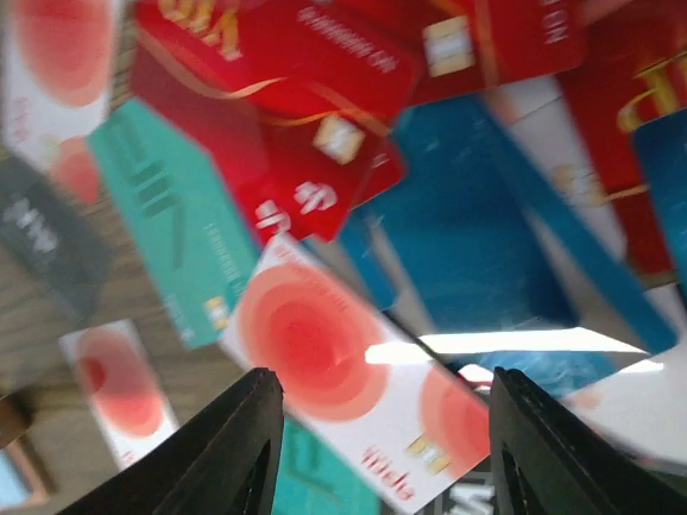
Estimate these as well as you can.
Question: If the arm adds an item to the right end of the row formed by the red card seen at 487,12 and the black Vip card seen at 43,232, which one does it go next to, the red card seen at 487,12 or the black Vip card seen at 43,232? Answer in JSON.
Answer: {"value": "the red card"}

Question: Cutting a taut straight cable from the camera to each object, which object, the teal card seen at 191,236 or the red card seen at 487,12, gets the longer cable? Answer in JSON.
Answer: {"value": "the teal card"}

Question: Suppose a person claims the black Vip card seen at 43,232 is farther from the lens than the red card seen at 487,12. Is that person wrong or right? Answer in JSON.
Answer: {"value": "right"}

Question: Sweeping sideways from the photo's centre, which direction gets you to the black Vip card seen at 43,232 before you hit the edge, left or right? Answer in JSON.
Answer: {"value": "left"}

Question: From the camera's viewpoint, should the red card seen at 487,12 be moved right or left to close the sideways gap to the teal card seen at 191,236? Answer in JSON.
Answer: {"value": "left"}

